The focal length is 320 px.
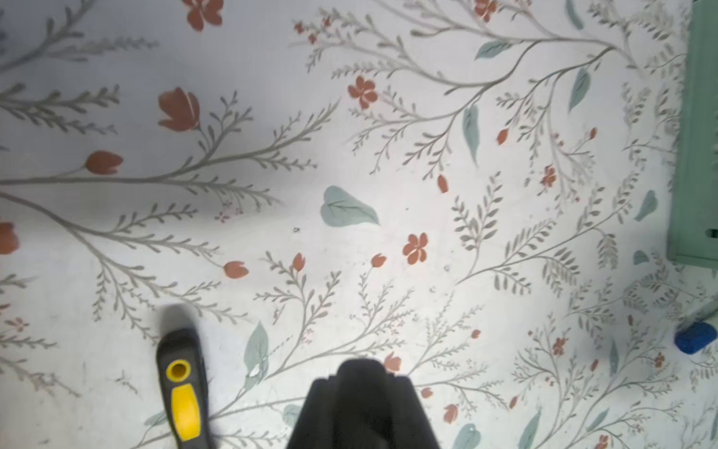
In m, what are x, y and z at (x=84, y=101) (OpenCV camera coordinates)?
(-0.099, -0.042, 0.114)

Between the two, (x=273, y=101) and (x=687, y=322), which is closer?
(x=273, y=101)

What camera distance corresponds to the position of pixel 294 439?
0.207 feet

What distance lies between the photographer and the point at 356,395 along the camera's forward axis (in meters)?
0.075

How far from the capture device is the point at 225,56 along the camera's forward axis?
0.424 ft

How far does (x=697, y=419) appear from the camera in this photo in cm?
32.1

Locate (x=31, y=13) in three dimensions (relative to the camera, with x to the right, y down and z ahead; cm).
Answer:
(-11.0, -6.7, 10.5)

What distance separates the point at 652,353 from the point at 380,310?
0.870ft

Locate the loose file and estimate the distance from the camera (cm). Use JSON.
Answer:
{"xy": [184, 412], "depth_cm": 12.6}

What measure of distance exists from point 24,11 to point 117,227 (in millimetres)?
73

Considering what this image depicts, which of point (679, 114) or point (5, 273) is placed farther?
point (679, 114)

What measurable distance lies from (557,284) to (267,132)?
0.676 ft

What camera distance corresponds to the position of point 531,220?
20.6 cm

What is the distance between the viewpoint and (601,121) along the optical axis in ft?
0.736

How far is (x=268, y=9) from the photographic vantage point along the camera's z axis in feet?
0.438

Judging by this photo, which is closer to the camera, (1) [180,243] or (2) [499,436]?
(1) [180,243]

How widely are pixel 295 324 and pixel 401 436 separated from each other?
0.098 meters

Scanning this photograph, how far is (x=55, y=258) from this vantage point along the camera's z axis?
116 millimetres
